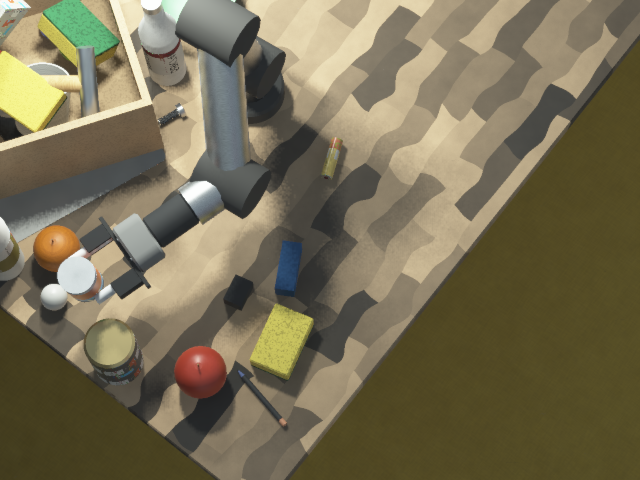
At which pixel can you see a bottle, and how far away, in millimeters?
(161, 44), 2381 millimeters

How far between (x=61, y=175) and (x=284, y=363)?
0.46m

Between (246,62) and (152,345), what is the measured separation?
44.6cm

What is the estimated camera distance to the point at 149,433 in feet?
10.30

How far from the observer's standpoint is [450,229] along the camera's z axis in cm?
243.1

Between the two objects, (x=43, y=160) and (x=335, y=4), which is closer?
(x=43, y=160)

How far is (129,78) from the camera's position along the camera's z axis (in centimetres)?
251.7

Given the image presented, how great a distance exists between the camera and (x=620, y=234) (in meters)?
3.26

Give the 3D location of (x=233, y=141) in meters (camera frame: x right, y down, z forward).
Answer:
(-0.121, -0.138, 2.228)

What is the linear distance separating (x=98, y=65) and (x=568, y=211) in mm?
1167

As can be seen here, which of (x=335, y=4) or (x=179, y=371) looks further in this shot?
(x=335, y=4)

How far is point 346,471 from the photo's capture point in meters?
3.11

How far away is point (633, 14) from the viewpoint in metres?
2.54

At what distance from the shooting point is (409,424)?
10.294ft

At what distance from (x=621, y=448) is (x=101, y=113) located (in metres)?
1.35

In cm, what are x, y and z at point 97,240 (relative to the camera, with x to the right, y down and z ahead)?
(-31.5, 0.1, 225.5)

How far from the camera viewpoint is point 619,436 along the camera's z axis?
3.12 meters

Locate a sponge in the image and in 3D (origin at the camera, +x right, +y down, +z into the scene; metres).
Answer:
(27, 94), at (-0.432, -0.215, 2.349)
